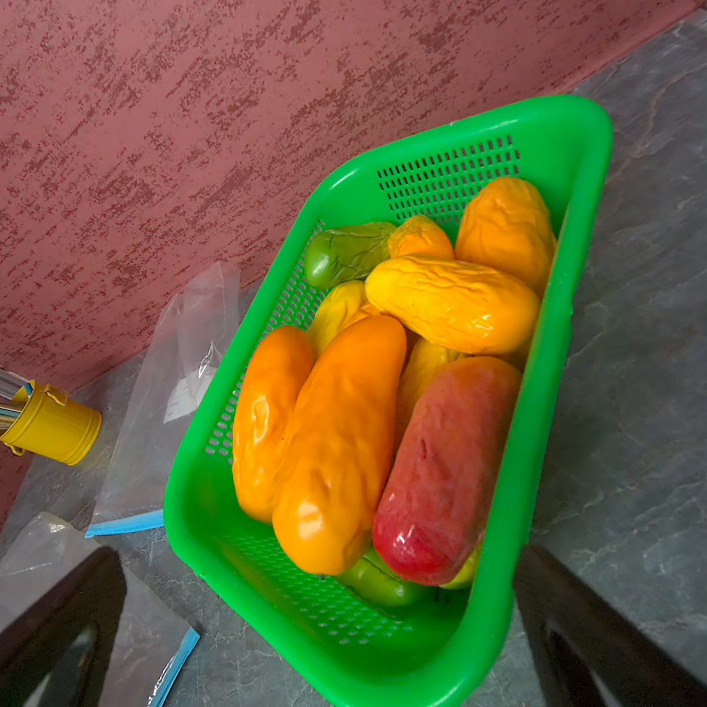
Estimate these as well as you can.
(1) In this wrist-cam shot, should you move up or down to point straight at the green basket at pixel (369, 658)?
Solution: down
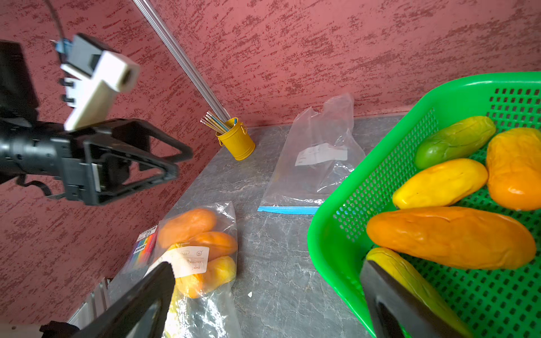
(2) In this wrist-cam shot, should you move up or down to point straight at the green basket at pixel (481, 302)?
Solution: down
